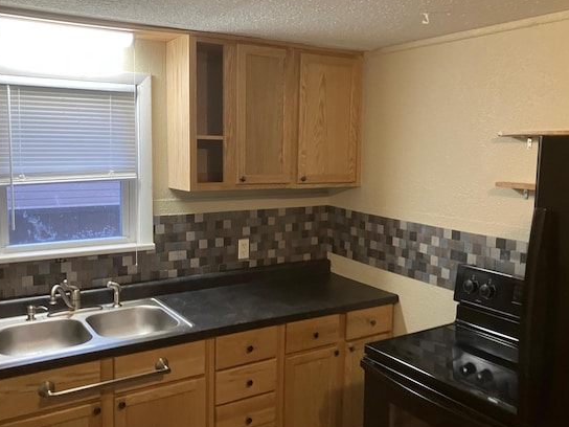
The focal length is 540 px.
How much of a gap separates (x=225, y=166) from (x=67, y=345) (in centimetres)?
104

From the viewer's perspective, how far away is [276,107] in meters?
2.64

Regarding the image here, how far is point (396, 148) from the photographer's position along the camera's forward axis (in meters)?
2.71

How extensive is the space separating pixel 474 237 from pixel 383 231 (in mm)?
553

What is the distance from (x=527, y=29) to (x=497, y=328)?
1.17 metres

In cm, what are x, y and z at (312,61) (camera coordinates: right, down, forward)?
(14, -76, 269)

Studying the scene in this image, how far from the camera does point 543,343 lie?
131 cm

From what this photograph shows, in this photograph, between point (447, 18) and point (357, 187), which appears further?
point (357, 187)

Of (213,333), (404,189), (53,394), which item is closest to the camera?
(53,394)

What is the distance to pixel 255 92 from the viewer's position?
101 inches

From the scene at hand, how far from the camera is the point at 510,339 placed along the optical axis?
215cm

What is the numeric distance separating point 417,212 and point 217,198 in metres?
1.01

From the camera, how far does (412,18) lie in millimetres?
2091

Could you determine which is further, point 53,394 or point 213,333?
point 213,333

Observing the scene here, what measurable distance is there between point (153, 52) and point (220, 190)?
73 centimetres

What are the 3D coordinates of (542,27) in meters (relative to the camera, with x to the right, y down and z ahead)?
(0.97, -0.70, 2.05)

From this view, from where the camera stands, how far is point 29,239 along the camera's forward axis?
237cm

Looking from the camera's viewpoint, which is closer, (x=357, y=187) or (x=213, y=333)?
(x=213, y=333)

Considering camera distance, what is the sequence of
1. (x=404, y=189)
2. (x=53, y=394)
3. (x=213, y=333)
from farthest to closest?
(x=404, y=189) → (x=213, y=333) → (x=53, y=394)

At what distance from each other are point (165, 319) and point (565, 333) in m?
1.62

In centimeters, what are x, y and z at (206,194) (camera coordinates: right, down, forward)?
(-40, -10, 275)

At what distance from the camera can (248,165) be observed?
2593 mm

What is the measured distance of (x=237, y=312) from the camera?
2380mm
